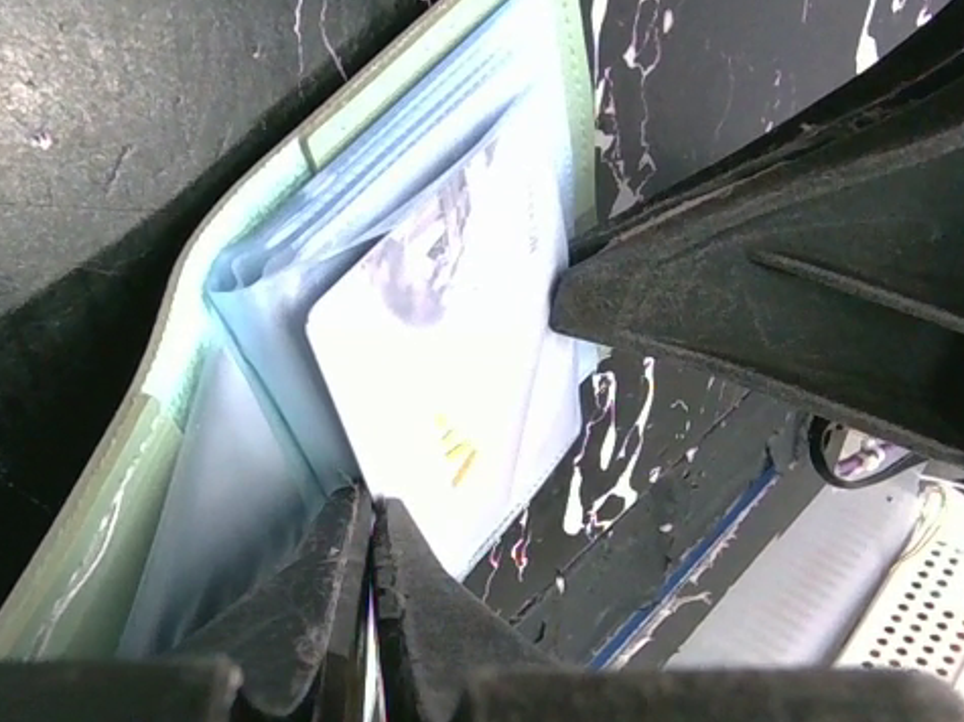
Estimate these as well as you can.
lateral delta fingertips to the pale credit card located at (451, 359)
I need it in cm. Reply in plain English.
To be in line with the pale credit card located at (451, 359), the fingertips should slide 1.4 centimeters right.
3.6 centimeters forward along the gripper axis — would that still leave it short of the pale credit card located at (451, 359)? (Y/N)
N
